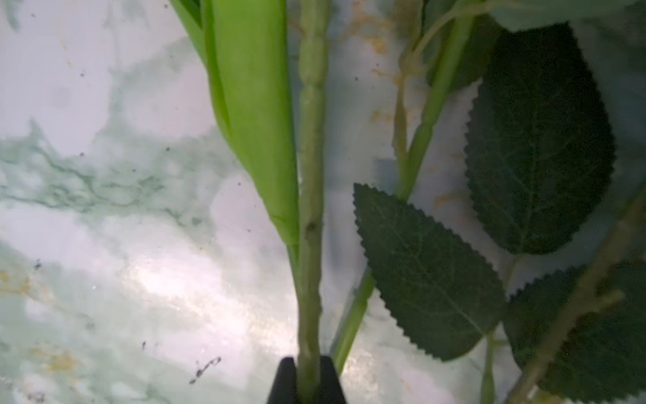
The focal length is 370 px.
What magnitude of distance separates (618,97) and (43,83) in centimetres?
18.5

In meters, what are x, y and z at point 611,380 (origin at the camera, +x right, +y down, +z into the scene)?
(0.073, 0.042, 0.106)

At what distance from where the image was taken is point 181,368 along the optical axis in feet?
0.463

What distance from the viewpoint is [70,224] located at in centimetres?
13.1

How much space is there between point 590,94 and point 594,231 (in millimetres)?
39

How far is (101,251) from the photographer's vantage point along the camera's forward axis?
0.133 meters

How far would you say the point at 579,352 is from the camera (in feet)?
0.363

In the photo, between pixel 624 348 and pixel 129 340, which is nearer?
pixel 624 348

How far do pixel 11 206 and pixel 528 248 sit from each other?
17.7 centimetres

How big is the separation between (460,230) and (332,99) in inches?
2.23

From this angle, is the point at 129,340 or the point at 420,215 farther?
the point at 129,340

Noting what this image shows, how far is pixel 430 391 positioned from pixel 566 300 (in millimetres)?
53

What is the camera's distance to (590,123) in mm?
109

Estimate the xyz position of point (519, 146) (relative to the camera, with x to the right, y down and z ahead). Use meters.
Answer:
(0.055, -0.015, 0.111)

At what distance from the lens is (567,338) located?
112 mm

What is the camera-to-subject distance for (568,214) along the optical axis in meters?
0.114

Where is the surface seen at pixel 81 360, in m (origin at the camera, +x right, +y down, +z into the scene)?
(-0.094, 0.057, 0.143)

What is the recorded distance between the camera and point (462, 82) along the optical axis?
11.0 centimetres

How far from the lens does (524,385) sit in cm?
11.9

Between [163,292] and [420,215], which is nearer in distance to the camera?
[420,215]

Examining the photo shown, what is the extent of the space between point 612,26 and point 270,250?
0.121m
